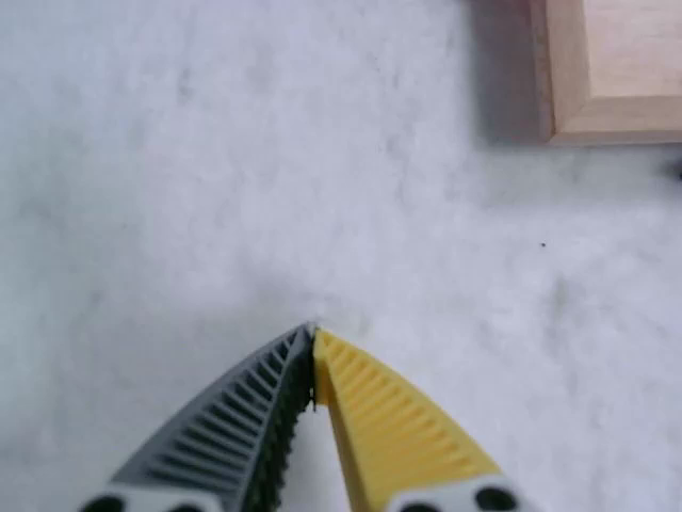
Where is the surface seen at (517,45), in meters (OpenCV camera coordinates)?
(0.052, -0.062, 0.143)

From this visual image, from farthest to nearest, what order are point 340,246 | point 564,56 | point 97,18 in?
point 97,18, point 340,246, point 564,56

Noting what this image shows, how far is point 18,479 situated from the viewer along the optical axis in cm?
14.1

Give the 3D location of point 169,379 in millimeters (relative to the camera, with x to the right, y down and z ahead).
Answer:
(-50, 35, 140)

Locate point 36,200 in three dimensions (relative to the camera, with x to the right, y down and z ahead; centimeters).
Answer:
(-9.7, -1.8, 15.5)

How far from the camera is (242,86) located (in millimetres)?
152

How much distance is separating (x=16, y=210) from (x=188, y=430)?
110 millimetres

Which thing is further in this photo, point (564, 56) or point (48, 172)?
point (48, 172)

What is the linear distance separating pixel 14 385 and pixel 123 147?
0.08 m

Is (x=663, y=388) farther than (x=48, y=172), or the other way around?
(x=48, y=172)

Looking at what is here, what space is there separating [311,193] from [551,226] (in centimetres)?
6.9

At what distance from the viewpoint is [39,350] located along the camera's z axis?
14.7cm

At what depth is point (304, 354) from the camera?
0.12 m

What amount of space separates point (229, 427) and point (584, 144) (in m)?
0.11

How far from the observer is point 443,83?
0.472ft

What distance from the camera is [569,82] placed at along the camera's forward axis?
11.8cm

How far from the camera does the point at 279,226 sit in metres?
0.14

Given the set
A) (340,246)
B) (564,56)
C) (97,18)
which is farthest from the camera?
(97,18)

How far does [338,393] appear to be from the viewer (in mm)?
102

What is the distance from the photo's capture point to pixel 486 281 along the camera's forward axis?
0.439 ft

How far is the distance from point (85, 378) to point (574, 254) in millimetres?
145

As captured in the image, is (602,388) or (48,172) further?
(48,172)

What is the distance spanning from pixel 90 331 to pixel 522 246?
0.423 ft
